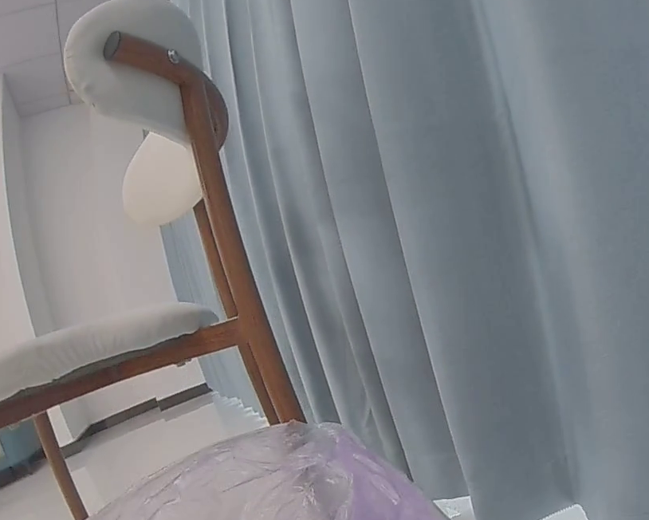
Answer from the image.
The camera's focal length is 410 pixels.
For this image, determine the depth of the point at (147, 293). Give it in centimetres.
318.1 cm
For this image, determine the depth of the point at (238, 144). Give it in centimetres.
108.5 cm
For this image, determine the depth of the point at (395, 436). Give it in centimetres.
63.3 cm
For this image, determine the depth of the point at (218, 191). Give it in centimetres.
48.1 cm
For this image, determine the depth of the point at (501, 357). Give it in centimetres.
43.7 cm
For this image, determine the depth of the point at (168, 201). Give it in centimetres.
73.6 cm
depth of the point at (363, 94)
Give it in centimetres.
59.3 cm
